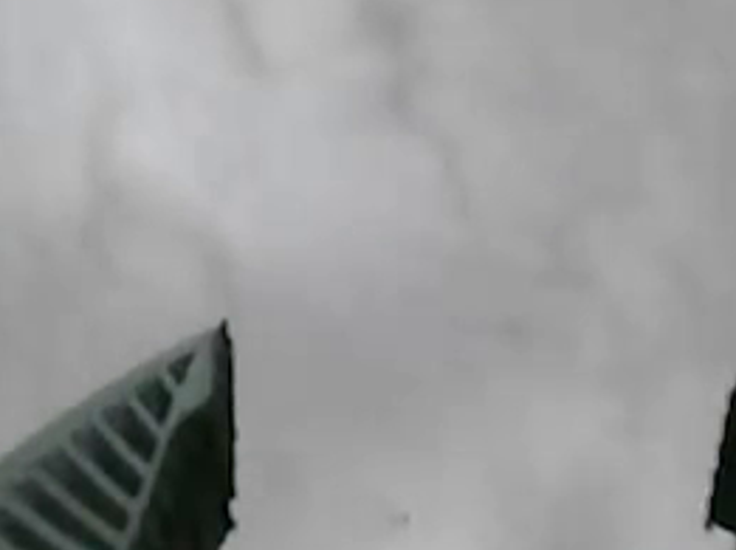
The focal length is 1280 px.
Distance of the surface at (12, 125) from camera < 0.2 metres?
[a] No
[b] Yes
b
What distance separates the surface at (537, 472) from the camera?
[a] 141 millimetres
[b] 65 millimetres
a
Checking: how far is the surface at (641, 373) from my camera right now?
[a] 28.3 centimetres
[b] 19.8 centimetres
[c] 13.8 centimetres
c
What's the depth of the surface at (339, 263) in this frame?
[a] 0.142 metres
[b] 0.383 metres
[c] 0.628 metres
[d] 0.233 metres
a
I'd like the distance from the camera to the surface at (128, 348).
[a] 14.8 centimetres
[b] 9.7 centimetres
a
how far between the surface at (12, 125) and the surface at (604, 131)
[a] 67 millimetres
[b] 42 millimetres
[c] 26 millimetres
a
